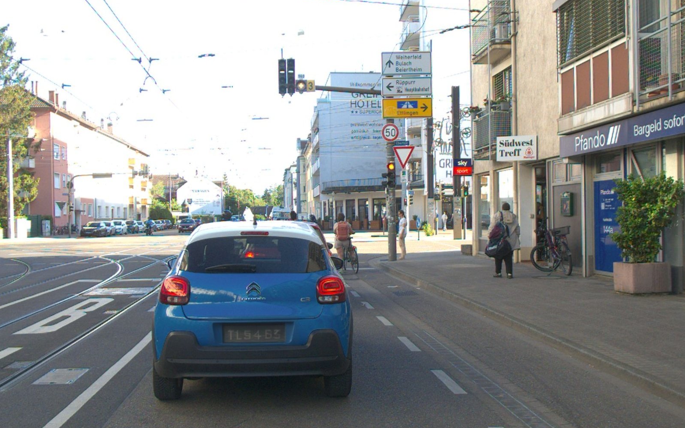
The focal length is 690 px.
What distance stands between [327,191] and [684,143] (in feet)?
201

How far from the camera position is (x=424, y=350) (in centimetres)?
813

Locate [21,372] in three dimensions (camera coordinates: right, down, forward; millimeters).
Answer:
(-3241, 1523, 6957)

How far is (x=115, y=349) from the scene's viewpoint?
324 inches

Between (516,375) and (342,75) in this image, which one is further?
(342,75)

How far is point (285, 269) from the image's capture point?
5.61 m

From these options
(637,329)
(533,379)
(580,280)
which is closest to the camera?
(533,379)

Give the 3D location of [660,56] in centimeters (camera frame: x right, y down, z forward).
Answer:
(506, -238, 1115)

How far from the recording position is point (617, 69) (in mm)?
12503

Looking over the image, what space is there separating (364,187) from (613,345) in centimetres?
6680

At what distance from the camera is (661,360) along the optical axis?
6.87m

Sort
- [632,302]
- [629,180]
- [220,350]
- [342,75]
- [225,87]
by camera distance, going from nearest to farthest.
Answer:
[220,350]
[632,302]
[629,180]
[225,87]
[342,75]

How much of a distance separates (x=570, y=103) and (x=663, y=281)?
447 cm

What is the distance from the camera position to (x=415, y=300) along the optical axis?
42.2 ft

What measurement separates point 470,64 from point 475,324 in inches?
494

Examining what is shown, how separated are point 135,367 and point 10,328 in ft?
11.7

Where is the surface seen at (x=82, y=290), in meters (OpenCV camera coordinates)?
(-5.53, 1.56, 14.67)

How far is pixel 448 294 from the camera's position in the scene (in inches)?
525

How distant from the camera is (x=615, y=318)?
921cm

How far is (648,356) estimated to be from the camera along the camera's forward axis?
699 centimetres

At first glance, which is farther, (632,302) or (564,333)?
(632,302)

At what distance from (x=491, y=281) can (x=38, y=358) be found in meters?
9.55

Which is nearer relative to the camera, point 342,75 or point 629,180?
point 629,180
